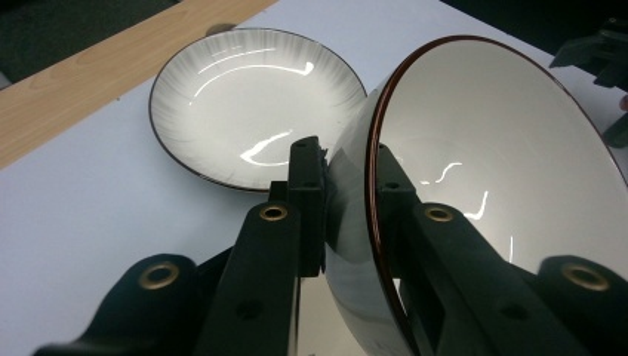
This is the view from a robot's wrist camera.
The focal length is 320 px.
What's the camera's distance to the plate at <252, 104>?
It's about 30.2 cm away.
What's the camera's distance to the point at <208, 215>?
It's about 24.6 cm away.
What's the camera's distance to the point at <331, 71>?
It's about 30.9 cm away.
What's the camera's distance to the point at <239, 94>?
It's about 30.4 cm away.
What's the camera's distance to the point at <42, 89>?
It's about 31.0 cm away.
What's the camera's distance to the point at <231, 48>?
It's about 30.7 cm away.
